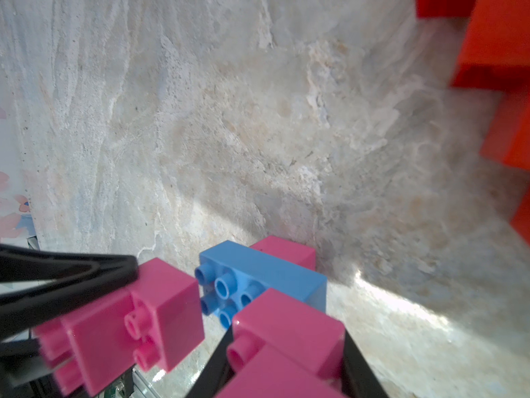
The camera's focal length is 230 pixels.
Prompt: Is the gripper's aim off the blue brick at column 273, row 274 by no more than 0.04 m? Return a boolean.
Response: true

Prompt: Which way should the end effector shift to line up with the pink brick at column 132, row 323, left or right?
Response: Should be left.

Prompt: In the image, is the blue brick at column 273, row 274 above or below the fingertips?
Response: The blue brick at column 273, row 274 appears above the fingertips in the image.

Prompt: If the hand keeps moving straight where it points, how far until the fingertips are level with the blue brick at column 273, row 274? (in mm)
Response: Approximately 12 mm.

